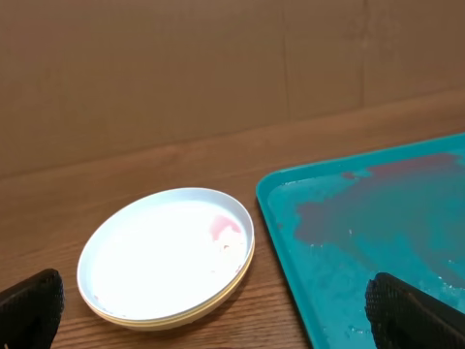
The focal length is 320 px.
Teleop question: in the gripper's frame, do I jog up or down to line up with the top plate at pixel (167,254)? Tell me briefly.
Go down.

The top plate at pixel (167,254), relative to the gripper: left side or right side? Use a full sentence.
The lateral correction needed for the top plate at pixel (167,254) is to the left.

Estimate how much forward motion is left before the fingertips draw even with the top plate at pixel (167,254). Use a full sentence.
For the fingertips to be even with the top plate at pixel (167,254), the arm must advance 7.9 in.

